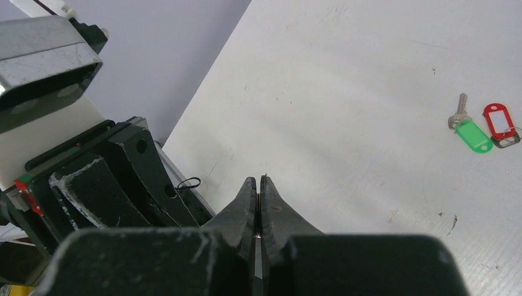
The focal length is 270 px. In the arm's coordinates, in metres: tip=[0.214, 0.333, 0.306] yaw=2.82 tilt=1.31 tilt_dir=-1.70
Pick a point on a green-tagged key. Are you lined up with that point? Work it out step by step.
Green-tagged key: at (472, 135)
Where the gripper would land if lowered vertically: (377, 224)
Gap right in the picture ≈ 0.132 m
Gap up in the picture ≈ 0.102 m
Picture right, in the arm's axes = (cos(yaw), sin(yaw)) = (cos(2.82), sin(2.82)) = (-0.949, 0.316)
Picture up, in the arm's axes = (-sin(yaw), cos(yaw)) = (-0.316, -0.949)
Move = gap right × picture right + gap up × picture up = 0.132 × (-0.949, 0.316) + 0.102 × (-0.316, -0.949) = (-0.157, -0.055) m
New position = tip + move = (0.214, 0.333) + (-0.157, -0.055) = (0.057, 0.278) m
Distance to move = √((-0.157)² + (-0.055)²) = 0.166 m
Lined up (within 0.02 m)? 0.166 ≥ 0.02, so no
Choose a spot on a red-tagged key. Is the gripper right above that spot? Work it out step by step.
Red-tagged key: at (495, 113)
Where the gripper would land if lowered vertically: (377, 224)
Gap right in the picture ≈ 0.160 m
Gap up in the picture ≈ 0.124 m
Picture right, in the arm's axes = (cos(yaw), sin(yaw)) = (cos(2.82), sin(2.82)) = (-0.949, 0.316)
Picture up, in the arm's axes = (-sin(yaw), cos(yaw)) = (-0.316, -0.949)
Move = gap right × picture right + gap up × picture up = 0.160 × (-0.949, 0.316) + 0.124 × (-0.316, -0.949) = (-0.191, -0.067) m
New position = tip + move = (0.214, 0.333) + (-0.191, -0.067) = (0.023, 0.266) m
Distance to move = √((-0.191)² + (-0.067)²) = 0.202 m
Lined up (within 0.02 m)? 0.202 ≥ 0.02, so no
